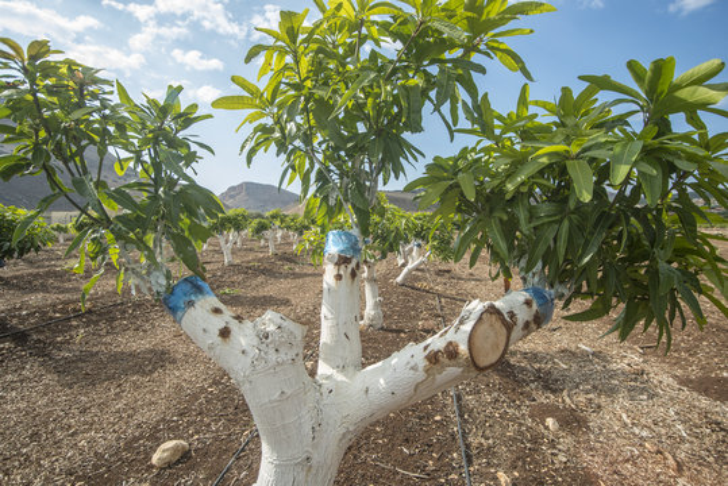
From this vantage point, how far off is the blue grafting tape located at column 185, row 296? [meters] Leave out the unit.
0.950
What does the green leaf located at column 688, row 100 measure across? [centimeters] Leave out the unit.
4.2
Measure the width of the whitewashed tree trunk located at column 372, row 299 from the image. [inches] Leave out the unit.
5.0
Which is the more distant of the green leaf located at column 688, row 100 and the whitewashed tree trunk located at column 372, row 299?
whitewashed tree trunk
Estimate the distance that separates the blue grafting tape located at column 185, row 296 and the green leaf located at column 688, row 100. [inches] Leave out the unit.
45.9
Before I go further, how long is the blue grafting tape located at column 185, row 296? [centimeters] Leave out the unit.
11.6
